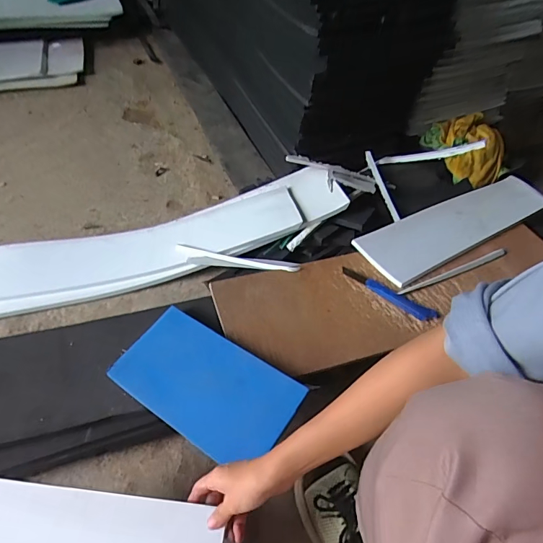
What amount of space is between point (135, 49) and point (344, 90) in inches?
46.60

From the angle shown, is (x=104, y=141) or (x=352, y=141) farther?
(x=104, y=141)

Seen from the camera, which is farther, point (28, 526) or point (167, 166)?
point (167, 166)

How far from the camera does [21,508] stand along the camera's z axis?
45.5 cm

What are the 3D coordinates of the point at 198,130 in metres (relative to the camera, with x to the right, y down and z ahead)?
(-0.228, -0.442, 1.268)

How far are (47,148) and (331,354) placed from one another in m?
1.025

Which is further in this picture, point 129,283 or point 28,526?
point 129,283

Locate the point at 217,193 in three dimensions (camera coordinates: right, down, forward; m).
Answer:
(-0.143, -0.206, 1.068)

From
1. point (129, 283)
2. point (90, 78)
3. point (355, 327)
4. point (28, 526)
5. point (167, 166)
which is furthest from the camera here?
point (90, 78)

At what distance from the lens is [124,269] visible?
84.4 cm

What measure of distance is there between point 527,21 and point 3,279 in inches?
52.38

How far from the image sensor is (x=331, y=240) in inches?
33.68

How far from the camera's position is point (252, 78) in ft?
3.534

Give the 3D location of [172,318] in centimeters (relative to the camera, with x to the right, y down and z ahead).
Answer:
(-16.5, 7.9, 67.4)

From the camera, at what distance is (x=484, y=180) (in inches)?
41.51

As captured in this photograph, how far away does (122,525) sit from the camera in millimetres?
447

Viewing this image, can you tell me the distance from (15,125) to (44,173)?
295mm

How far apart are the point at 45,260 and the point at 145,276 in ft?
0.661

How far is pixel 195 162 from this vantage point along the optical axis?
1.156 meters

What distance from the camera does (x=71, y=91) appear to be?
141.4 cm

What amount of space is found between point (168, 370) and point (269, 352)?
16.2 centimetres

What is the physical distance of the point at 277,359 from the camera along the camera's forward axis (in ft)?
2.120

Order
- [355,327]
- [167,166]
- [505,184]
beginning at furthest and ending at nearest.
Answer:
[167,166], [505,184], [355,327]
